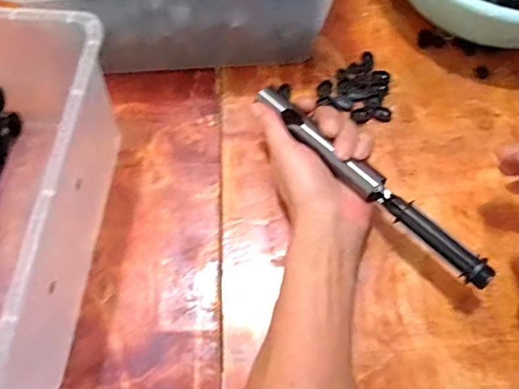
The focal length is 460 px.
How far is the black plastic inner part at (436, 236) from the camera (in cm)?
36.1
